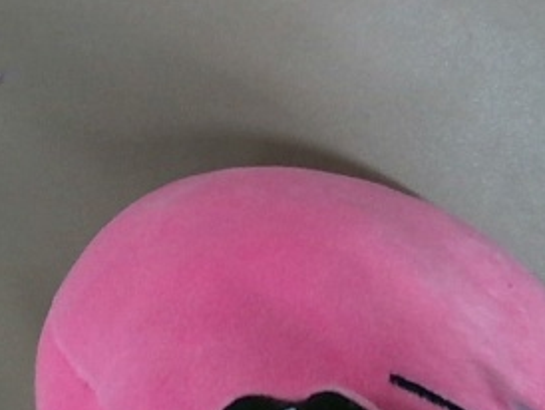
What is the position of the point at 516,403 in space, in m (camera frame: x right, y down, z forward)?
(0.058, 0.047, 0.178)

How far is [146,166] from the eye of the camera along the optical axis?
0.949 ft

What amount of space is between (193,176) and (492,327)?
0.131 metres

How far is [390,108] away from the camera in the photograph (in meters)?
0.274

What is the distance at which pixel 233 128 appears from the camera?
0.282 meters

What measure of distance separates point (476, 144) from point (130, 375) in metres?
0.155

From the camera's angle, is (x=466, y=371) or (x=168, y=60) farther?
(x=168, y=60)

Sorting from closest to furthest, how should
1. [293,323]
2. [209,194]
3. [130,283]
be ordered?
[293,323] < [130,283] < [209,194]

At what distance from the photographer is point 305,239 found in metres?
0.190

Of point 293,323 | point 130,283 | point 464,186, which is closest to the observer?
point 293,323

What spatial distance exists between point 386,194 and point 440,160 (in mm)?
27

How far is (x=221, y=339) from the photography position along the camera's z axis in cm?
16.8

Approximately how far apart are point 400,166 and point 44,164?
13.2 centimetres

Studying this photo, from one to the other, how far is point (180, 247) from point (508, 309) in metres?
0.101

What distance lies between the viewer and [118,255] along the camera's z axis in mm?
203

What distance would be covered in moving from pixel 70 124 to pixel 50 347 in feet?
0.359

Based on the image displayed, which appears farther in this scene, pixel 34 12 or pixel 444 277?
pixel 34 12

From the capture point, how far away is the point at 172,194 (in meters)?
0.247

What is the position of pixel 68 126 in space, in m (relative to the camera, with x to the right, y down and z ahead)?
(-0.074, -0.029, 0.291)

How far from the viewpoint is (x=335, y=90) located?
0.903ft

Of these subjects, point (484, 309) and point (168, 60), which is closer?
point (484, 309)

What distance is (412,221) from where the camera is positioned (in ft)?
0.809

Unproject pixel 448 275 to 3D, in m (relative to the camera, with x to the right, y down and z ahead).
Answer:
(0.048, 0.019, 0.207)
